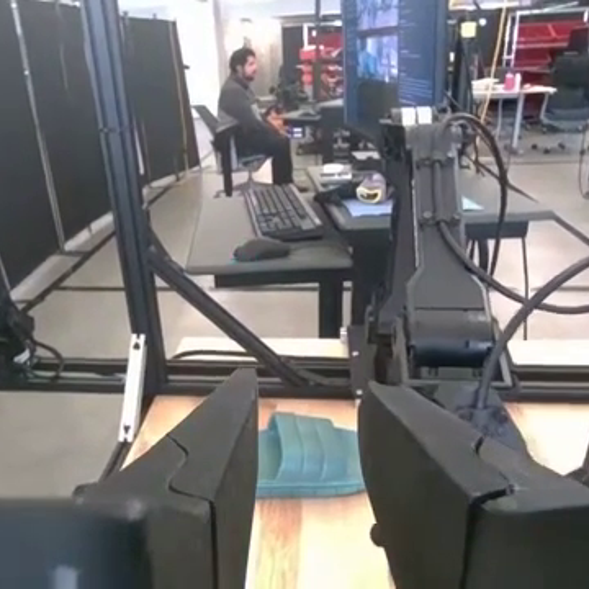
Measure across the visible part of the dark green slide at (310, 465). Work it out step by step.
Real span: about 9.4 cm
Edges: (309, 417), (311, 497)
Apparent span = sqrt((311 - 309)^2 + (497 - 417)^2) = 80 px
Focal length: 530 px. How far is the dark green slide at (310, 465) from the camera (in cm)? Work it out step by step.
Distance = focal length * real span / apparent span = 530 * 9.4 / 80 = 62.3 cm
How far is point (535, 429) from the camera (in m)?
0.70
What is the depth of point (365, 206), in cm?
121.6
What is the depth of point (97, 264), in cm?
385.6
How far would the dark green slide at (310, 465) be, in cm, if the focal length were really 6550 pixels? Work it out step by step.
Distance = focal length * real span / apparent span = 6550 * 9.4 / 80 = 769.6 cm
